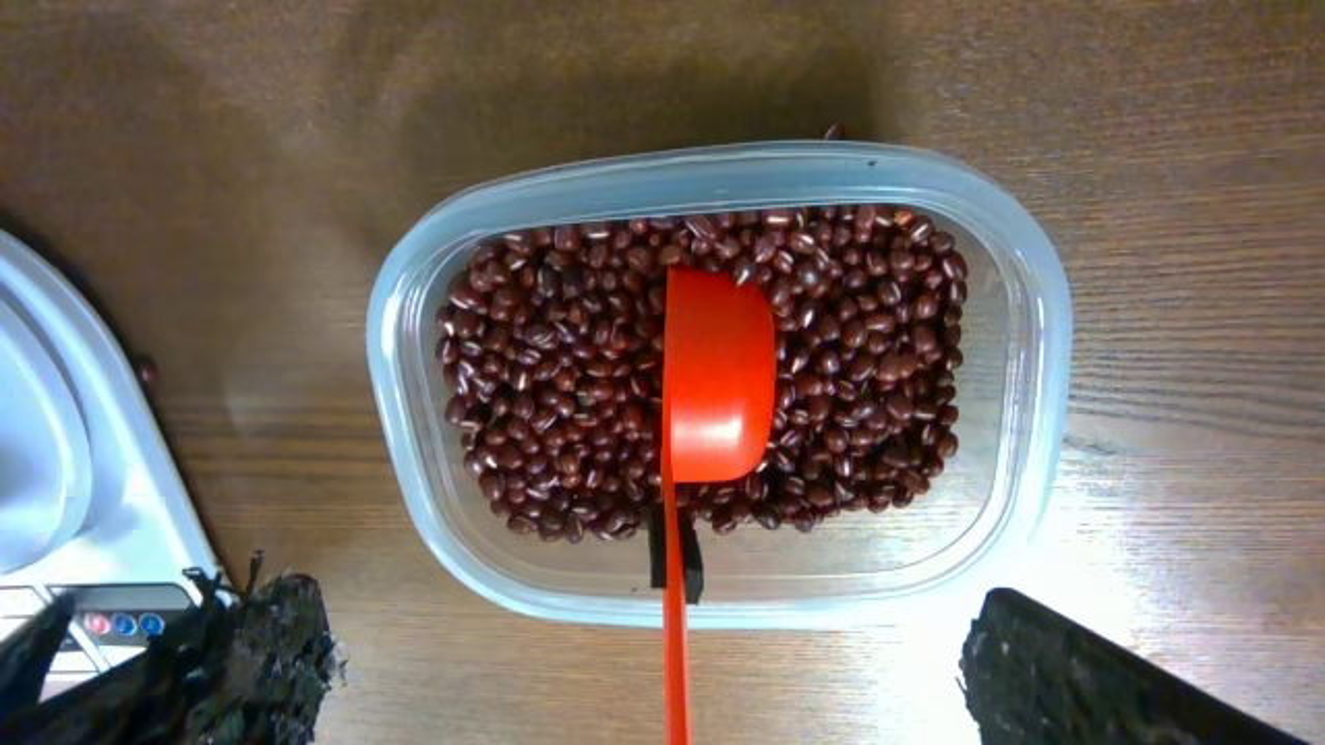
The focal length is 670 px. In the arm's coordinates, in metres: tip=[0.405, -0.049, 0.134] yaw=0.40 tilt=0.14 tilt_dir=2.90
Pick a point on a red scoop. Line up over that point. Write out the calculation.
Red scoop: pixel (713, 394)
Going straight down, the gripper lands at: (691, 409)
Gap right in the image ≈ 0.006 m
Gap up in the image ≈ 0.003 m
Image right, in the arm's axes = (cos(yaw), sin(yaw)) = (cos(0.40), sin(0.40)) = (0.921, 0.389)
Image up, in the arm's axes = (-sin(yaw), cos(yaw)) = (-0.389, 0.921)
Move = gap right × image right + gap up × image up = 0.006 × (0.921, 0.389) + 0.003 × (-0.389, 0.921) = (0.004, 0.005) m
New position = tip + move = (0.405, -0.049) + (0.004, 0.005) = (0.409, -0.044) m
Distance to move = √(0.004² + 0.005²) = 0.006 m
Lined up before the move (within 0.02 m)? 0.006 < 0.02, so yes
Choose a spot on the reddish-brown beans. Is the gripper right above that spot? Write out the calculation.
Reddish-brown beans: pixel (560, 394)
Going straight down, the gripper lands at: (691, 409)
Gap right in the image ≈ -0.036 m
Gap up in the image ≈ -0.003 m
Image right, in the arm's axes = (cos(yaw), sin(yaw)) = (cos(0.40), sin(0.40)) = (0.921, 0.389)
Image up, in the arm's axes = (-sin(yaw), cos(yaw)) = (-0.389, 0.921)
Move = gap right × image right + gap up × image up = -0.036 × (0.921, 0.389) + (-0.003) × (-0.389, 0.921) = (-0.032, -0.017) m
New position = tip + move = (0.405, -0.049) + (-0.032, -0.017) = (0.373, -0.066) m
Distance to move = √((-0.032)² + (-0.017)²) = 0.036 m
Lined up (within 0.02 m)? 0.036 ≥ 0.02, so no
